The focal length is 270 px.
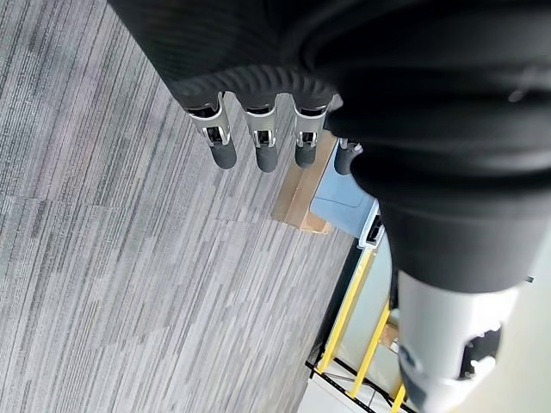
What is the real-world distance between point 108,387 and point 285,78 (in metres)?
0.951

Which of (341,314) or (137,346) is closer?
(137,346)

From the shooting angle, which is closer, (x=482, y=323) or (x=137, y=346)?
(x=482, y=323)

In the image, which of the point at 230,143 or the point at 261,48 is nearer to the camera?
the point at 261,48

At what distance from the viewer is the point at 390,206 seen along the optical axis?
0.215 ft

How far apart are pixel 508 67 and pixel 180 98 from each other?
101mm

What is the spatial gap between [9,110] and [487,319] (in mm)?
610

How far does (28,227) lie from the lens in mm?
484

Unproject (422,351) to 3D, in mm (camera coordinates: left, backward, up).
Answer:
(-40, -77, -37)

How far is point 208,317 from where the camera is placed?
3.229ft

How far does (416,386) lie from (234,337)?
120.5 cm

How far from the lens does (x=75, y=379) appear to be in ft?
2.134

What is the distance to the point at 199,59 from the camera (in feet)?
0.257

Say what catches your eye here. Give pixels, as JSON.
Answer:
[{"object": "box", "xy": [346, 199]}]

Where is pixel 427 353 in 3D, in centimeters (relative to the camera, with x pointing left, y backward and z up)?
(-4.1, -7.6, -3.7)

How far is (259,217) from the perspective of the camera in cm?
101.9

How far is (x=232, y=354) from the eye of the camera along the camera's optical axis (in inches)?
47.93

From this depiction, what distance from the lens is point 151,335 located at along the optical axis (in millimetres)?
803
